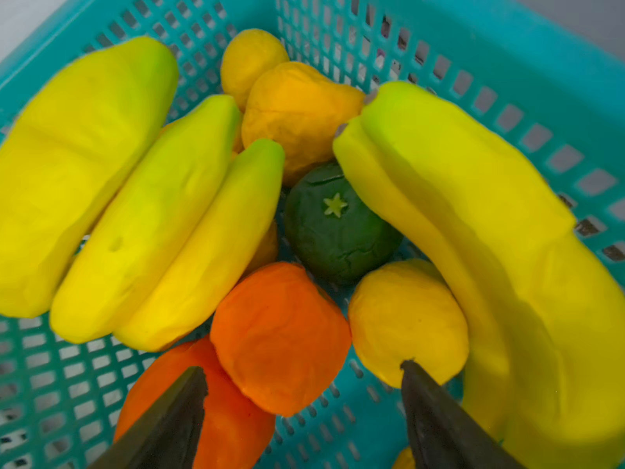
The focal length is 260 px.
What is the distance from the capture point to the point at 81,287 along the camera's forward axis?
0.338 feet

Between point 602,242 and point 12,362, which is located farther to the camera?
point 12,362

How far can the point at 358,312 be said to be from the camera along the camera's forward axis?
129mm

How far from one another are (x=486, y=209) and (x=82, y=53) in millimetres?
229

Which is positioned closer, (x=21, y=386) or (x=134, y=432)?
(x=134, y=432)

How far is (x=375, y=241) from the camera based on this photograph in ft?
0.421

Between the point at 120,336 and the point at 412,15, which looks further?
the point at 120,336

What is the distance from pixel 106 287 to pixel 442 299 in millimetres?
143

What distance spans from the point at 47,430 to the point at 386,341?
0.161 meters

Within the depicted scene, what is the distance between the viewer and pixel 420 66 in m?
0.108

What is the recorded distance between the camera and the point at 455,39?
3.61 inches

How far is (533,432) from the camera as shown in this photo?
10.0 cm

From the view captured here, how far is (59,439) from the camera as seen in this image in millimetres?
118

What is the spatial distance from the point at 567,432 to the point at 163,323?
0.158 metres

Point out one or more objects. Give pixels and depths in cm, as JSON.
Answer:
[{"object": "top orange", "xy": [280, 337], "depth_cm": 11.4}]

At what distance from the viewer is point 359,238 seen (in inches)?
5.02

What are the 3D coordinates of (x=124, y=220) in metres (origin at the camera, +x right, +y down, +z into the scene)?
(-0.073, -0.005, 0.097)

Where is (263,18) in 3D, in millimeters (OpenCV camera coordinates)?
(-36, -145, 183)
